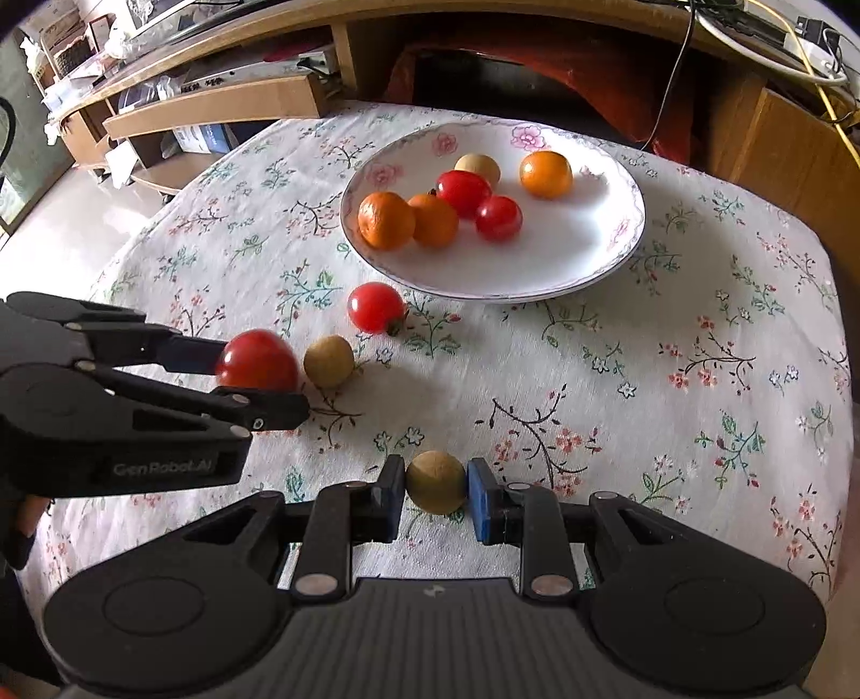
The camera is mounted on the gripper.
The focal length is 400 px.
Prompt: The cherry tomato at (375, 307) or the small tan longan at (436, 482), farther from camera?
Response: cherry tomato

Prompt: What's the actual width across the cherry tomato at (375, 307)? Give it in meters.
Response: 0.028

